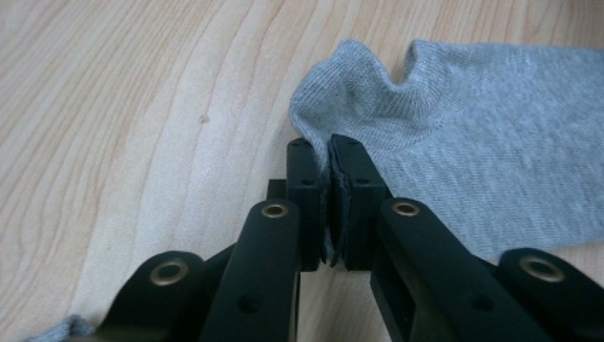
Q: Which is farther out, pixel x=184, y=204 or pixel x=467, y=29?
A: pixel x=467, y=29
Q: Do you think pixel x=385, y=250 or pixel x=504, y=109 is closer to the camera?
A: pixel x=385, y=250
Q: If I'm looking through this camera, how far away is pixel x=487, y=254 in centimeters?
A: approx. 9.0 centimeters
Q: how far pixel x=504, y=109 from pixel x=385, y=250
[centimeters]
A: approx. 6.9 centimeters
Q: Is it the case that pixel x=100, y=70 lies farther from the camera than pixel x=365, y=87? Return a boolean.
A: true
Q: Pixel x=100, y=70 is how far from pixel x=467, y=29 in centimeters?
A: approx. 16.5 centimeters
